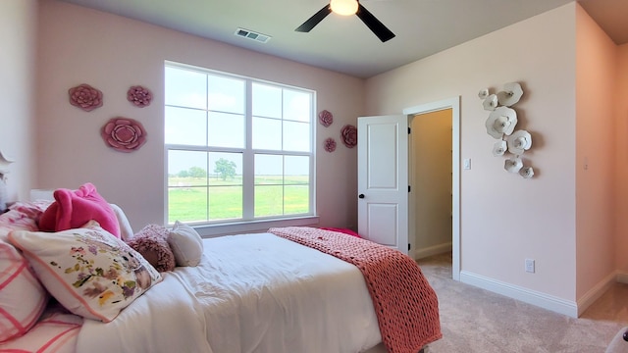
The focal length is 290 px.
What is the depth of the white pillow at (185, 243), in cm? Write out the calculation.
Edge pixels: (179, 221), (179, 266)
Physical size ≈ 24.7 cm
Size in the image = 266 - 221 = 45 px
Depth = focal length * physical size / size in the image = 290 * 24.7 / 45 = 159.2 cm
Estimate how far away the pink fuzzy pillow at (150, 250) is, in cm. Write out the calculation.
Edge pixels: (135, 233), (174, 268)
Physical size ≈ 26.6 cm
Size in the image = sqrt((174 - 135)^2 + (268 - 233)^2) = 52 px
Depth = focal length * physical size / size in the image = 290 * 26.6 / 52 = 148.3 cm
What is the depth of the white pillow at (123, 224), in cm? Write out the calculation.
Edge pixels: (114, 203), (126, 241)
Physical size ≈ 24.9 cm
Size in the image = sqrt((126 - 114)^2 + (241 - 203)^2) = 40 px
Depth = focal length * physical size / size in the image = 290 * 24.9 / 40 = 180.5 cm
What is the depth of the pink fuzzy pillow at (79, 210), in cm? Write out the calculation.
Edge pixels: (38, 221), (120, 227)
Physical size ≈ 37.0 cm
Size in the image = sqrt((120 - 38)^2 + (227 - 221)^2) = 82 px
Depth = focal length * physical size / size in the image = 290 * 37.0 / 82 = 130.9 cm
